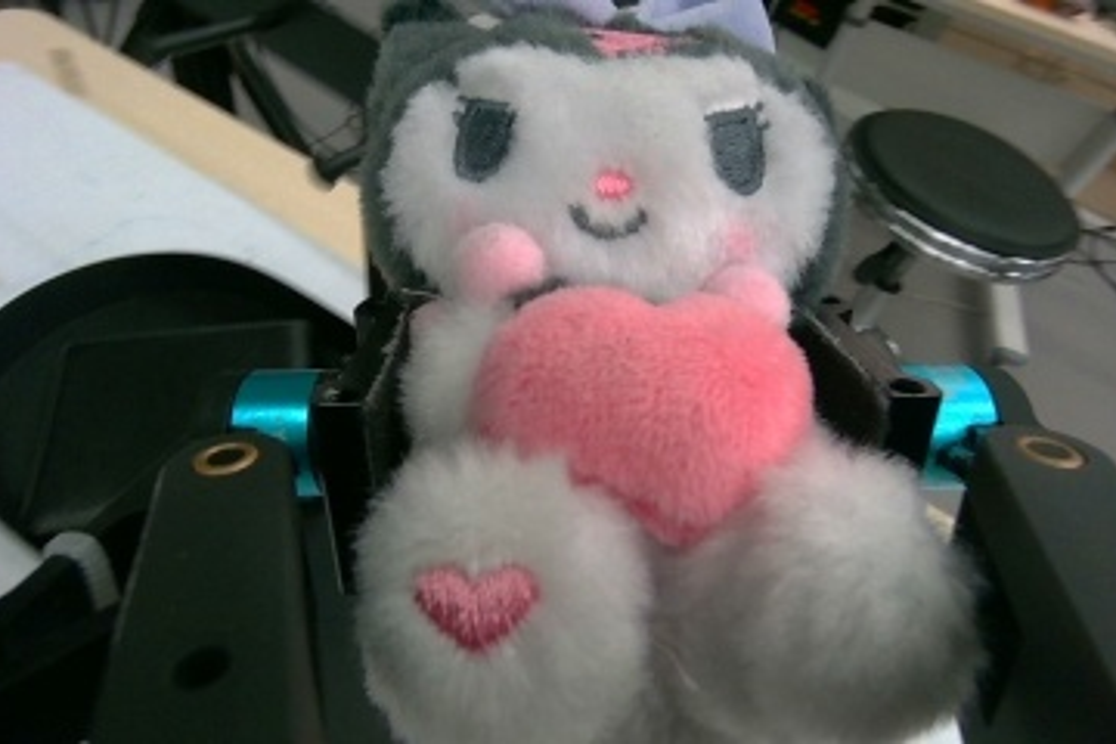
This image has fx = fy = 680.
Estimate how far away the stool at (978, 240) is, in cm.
80.2
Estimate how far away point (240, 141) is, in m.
0.468
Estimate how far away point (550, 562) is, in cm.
6.3
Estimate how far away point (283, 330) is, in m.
0.334
